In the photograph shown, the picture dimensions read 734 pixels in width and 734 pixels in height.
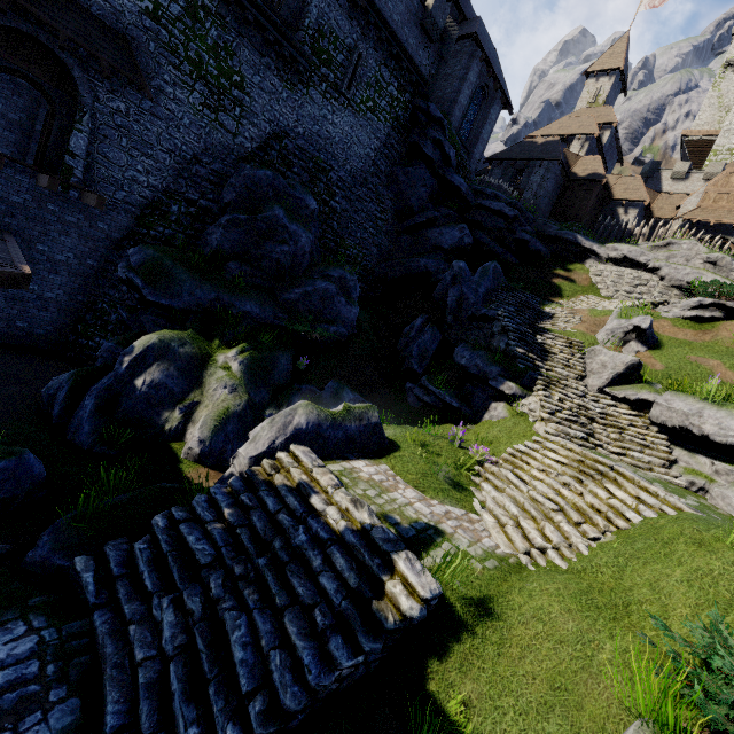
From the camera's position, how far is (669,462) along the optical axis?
10.8 m

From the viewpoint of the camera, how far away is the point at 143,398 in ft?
33.6

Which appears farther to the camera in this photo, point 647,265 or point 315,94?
point 647,265

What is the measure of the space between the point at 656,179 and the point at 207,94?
51401 millimetres

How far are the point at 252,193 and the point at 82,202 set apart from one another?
623 cm

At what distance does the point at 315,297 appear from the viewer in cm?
1628

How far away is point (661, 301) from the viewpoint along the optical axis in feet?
63.0

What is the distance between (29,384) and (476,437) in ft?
47.8

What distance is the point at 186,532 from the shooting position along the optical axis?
596 cm

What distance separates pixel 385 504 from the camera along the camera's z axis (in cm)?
707

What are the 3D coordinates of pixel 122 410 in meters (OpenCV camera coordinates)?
(-6.56, 1.15, 9.83)

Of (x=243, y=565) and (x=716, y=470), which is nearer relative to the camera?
(x=243, y=565)

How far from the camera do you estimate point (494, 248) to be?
84.2 ft

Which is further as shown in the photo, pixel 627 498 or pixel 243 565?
pixel 627 498

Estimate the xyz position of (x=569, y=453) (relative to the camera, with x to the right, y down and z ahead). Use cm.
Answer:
(540, 231, 980)

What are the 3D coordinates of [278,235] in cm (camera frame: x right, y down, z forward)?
(-378, -558, 1560)

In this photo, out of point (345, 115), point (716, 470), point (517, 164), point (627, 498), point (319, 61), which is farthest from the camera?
point (517, 164)

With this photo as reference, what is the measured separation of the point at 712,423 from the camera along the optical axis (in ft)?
33.0

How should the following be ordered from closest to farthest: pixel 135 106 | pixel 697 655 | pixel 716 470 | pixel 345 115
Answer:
pixel 697 655, pixel 716 470, pixel 135 106, pixel 345 115

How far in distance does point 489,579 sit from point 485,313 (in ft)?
44.1

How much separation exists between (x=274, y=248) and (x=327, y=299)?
10.3 feet

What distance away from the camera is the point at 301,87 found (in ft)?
58.1

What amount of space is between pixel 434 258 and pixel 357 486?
1960 cm
